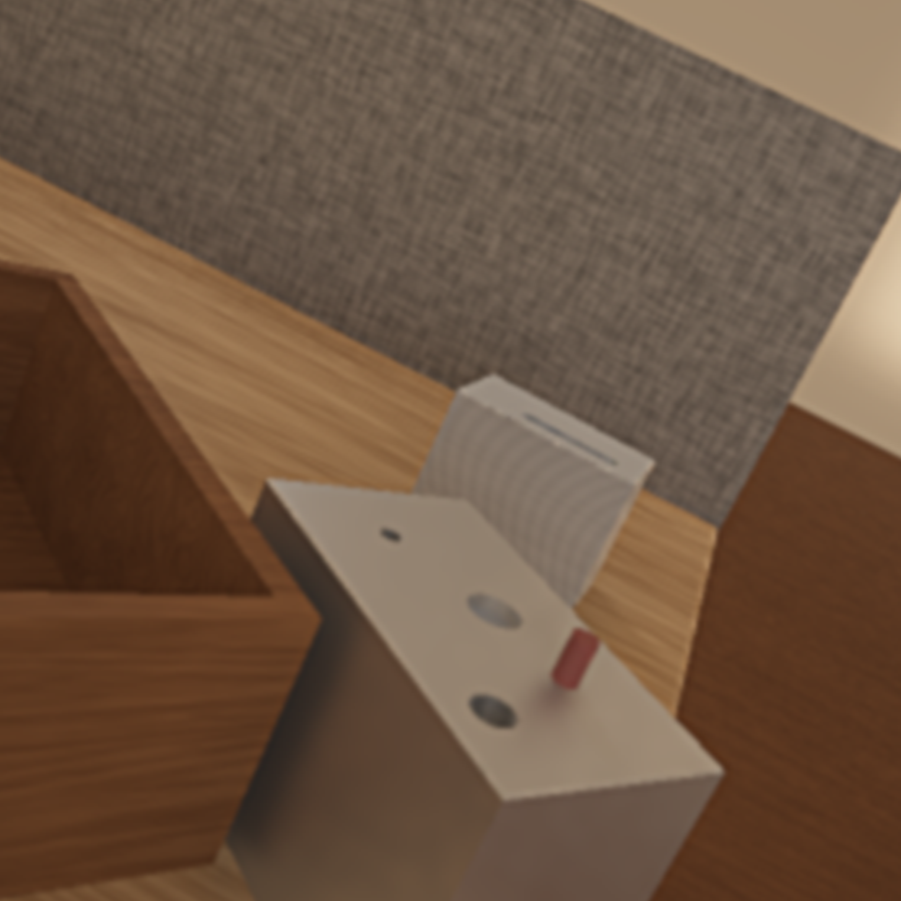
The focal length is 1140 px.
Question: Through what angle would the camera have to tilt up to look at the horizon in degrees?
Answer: 19°

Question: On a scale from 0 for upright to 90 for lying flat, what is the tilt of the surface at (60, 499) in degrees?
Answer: 0°

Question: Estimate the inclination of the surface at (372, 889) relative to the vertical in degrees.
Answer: 0°

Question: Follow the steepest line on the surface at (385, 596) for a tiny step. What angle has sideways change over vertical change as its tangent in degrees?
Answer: 90°

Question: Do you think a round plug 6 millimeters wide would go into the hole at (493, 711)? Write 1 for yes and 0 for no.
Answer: 1

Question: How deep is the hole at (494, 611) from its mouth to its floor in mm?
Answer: 3 millimeters

